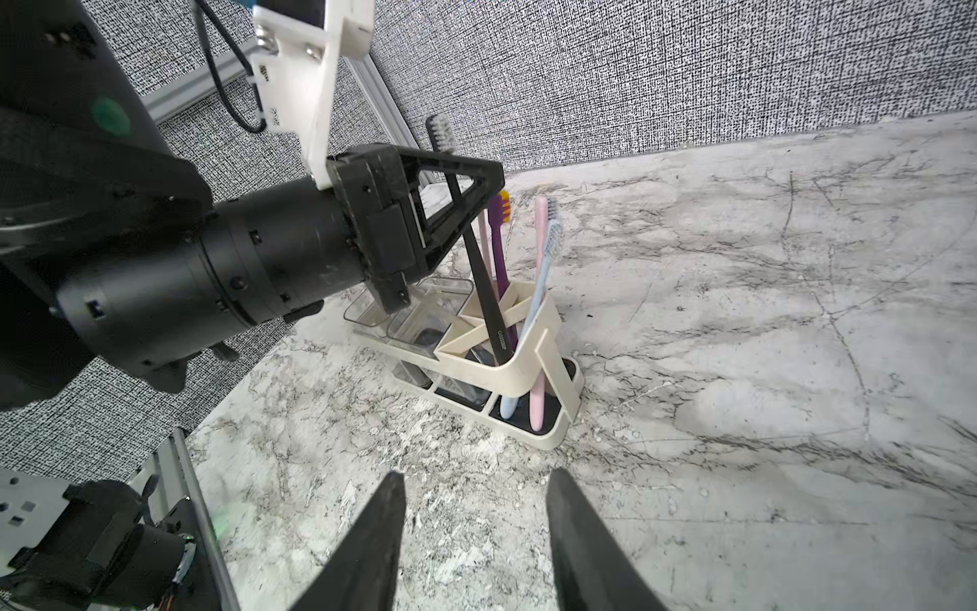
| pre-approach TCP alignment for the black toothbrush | left 2.3 centimeters / up 8.1 centimeters |
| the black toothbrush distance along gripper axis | 15.9 centimeters |
